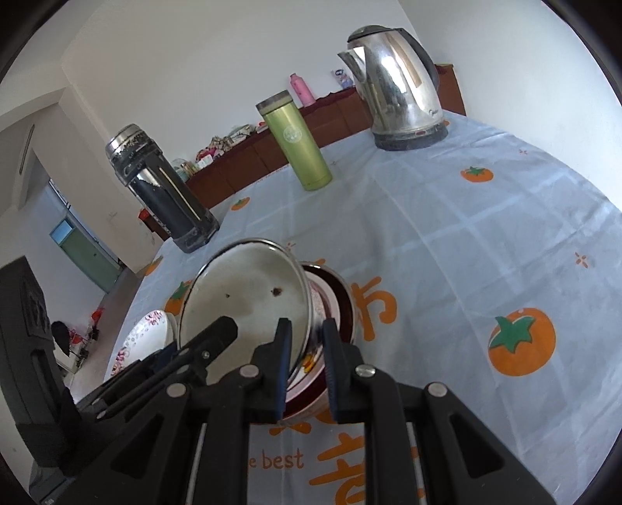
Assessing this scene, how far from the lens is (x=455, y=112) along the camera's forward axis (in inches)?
60.52

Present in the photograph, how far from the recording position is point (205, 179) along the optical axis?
6.834ft

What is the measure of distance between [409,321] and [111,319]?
4673 mm

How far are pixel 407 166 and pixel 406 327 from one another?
0.272m

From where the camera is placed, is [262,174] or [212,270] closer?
[212,270]

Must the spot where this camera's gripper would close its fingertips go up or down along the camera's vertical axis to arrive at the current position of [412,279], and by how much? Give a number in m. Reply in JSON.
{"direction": "up", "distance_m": 0.025}

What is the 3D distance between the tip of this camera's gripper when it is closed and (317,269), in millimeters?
58

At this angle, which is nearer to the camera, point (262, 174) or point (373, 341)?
point (373, 341)

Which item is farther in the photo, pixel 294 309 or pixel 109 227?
pixel 109 227

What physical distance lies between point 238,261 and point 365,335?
11.6 centimetres

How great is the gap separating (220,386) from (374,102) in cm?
46.8

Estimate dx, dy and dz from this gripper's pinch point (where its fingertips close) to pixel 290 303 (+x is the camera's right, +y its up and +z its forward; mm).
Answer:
(-10, 12, 22)

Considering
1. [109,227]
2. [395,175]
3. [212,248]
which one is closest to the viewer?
[395,175]

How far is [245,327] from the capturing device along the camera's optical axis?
0.536ft

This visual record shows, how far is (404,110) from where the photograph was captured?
1.071ft

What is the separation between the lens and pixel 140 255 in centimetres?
314.0

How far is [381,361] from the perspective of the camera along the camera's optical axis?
0.541 feet

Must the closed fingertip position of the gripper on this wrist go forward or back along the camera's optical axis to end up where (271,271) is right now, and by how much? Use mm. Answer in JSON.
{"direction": "forward", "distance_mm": 30}

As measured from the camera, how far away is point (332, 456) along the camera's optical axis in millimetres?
128

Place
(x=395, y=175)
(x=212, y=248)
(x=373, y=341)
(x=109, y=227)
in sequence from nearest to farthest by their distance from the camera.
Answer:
(x=373, y=341) → (x=395, y=175) → (x=212, y=248) → (x=109, y=227)

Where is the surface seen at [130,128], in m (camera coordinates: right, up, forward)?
(-0.360, 0.285, 0.334)

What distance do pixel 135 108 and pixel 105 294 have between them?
472.3 centimetres

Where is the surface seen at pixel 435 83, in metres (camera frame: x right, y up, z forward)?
(0.275, 0.382, 0.329)

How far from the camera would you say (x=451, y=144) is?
1.046ft

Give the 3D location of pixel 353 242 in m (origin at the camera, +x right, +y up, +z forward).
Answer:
(0.057, 0.027, 0.270)

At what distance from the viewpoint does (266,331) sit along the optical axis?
0.159 meters

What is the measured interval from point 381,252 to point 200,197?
237.9cm
